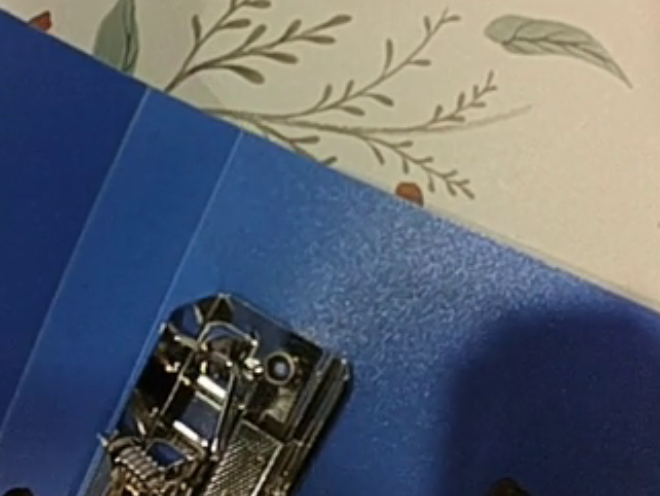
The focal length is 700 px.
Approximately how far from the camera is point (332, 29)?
0.388ft

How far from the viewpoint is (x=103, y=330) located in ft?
0.400

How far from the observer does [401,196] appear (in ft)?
0.371

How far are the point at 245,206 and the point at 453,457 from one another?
0.178ft

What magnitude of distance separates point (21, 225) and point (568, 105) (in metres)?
0.092

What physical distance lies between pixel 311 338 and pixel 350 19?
55 millimetres

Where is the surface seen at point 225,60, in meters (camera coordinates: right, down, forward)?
(-0.019, -0.034, 0.124)

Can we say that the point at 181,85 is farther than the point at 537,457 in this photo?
Yes

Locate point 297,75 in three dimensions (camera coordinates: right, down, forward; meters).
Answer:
(-0.006, -0.030, 0.119)

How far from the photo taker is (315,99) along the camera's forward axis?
118 mm

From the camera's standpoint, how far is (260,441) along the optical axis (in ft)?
0.366

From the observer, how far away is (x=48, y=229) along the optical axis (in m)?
0.116

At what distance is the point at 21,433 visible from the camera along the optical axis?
0.406 feet

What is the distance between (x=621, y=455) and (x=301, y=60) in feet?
0.277

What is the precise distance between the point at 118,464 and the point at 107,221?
4.4cm

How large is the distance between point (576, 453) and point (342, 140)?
0.063 meters

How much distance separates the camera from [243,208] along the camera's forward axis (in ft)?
0.392

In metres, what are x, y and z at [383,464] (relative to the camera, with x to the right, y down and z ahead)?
(0.009, 0.035, 0.110)

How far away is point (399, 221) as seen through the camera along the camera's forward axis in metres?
0.112
